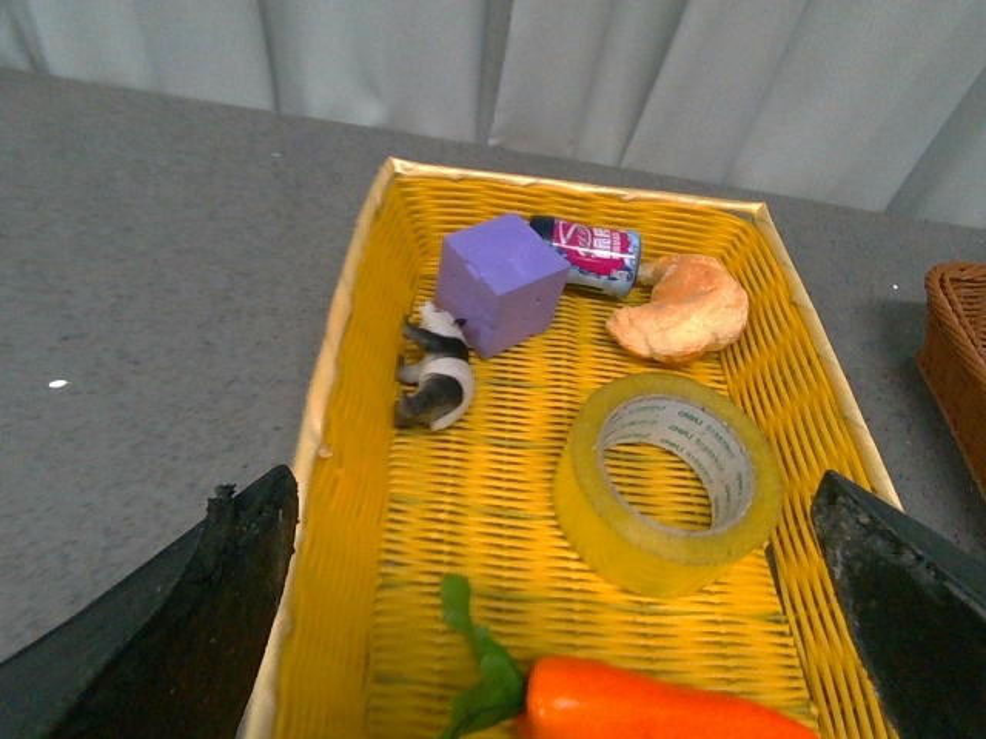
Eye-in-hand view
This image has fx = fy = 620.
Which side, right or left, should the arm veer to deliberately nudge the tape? right
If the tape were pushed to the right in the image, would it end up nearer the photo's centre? no
